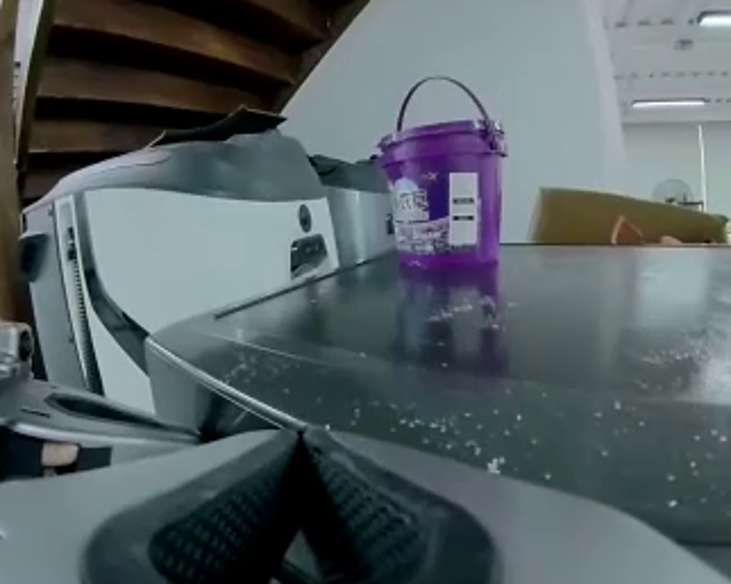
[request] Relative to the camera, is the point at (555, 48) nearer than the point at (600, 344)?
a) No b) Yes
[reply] a) No
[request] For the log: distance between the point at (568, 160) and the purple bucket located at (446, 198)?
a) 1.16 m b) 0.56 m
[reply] a) 1.16 m
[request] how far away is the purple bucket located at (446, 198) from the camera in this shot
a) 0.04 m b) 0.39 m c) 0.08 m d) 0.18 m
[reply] b) 0.39 m
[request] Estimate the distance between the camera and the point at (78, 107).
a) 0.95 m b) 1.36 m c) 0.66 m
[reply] a) 0.95 m
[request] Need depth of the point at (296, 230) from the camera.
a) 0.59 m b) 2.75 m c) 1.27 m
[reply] a) 0.59 m
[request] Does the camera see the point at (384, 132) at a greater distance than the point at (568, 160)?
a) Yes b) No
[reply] a) Yes
